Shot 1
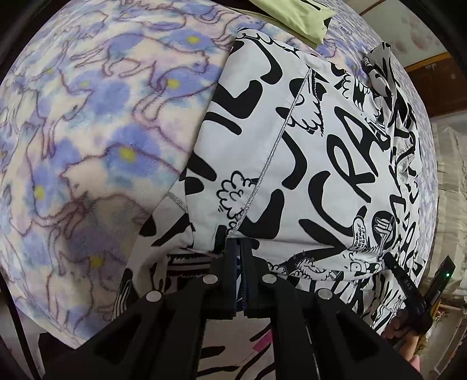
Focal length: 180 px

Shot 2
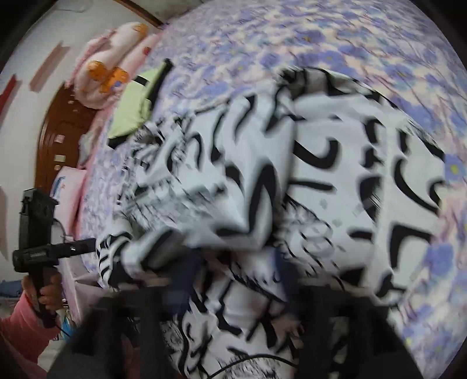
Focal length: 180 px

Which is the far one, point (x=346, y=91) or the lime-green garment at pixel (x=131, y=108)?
My answer is the lime-green garment at pixel (x=131, y=108).
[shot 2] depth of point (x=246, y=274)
197 mm, roughly.
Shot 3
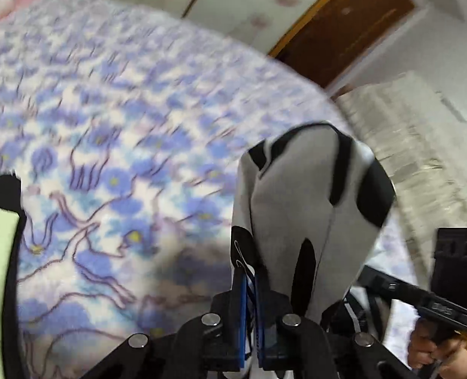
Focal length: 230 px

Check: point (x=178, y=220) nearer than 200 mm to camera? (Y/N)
N
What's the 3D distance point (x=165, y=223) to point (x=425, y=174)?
1414 mm or so.
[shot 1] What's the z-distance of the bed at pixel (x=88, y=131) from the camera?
I'd estimate 118 mm.
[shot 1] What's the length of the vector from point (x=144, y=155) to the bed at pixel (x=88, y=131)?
About 66 mm apart.
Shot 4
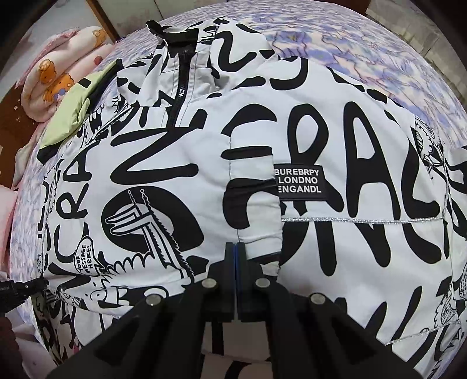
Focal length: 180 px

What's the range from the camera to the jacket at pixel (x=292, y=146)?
About 138 mm from the camera.
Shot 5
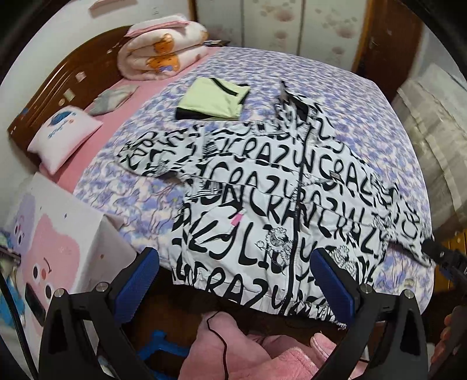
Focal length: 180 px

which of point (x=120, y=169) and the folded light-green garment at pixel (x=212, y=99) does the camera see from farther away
Farther: the folded light-green garment at pixel (x=212, y=99)
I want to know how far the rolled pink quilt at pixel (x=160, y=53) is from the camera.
Close to 829 mm.
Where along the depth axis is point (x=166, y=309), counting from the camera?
Looks like 886 mm.
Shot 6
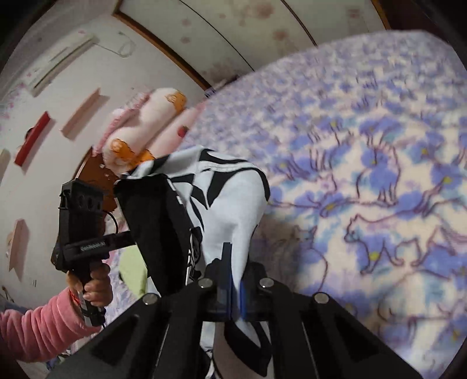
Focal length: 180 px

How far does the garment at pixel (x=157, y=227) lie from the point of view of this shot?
Somewhere near 186 mm.
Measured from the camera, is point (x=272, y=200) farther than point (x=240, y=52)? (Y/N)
N
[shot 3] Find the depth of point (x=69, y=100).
Roughly 309 mm from the viewpoint.
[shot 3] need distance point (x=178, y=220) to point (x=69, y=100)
~291 mm
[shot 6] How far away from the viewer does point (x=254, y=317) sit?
Somewhere near 69 mm.
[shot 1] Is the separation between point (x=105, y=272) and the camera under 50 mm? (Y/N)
N
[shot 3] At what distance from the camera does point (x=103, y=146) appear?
Somewhere near 296 mm.
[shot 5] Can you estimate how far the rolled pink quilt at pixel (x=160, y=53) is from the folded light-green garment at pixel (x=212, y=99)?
approx 666 mm
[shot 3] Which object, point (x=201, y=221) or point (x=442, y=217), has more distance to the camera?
Point (x=442, y=217), I'd say.
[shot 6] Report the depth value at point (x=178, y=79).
That's 1651 mm.
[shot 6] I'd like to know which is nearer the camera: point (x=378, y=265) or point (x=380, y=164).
The closer one is point (x=378, y=265).
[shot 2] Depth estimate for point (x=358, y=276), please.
Approximately 133 mm.
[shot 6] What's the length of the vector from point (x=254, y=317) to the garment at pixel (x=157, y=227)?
It's about 152 mm.
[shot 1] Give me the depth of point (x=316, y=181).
Close to 165 mm.
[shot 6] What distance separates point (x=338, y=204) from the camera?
Roughly 195 mm from the viewpoint.
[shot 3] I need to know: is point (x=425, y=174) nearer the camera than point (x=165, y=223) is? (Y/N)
N
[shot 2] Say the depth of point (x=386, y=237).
That's 123 mm.
